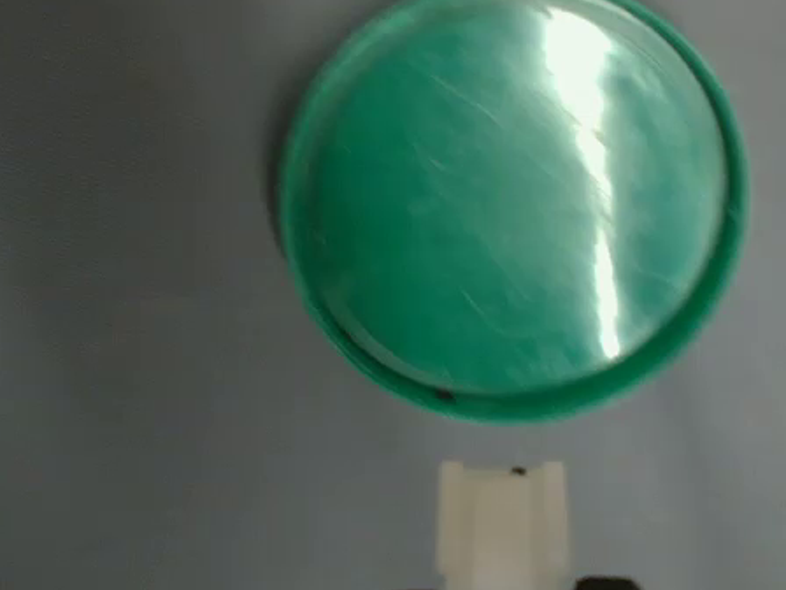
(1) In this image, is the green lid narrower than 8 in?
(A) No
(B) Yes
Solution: (B) Yes
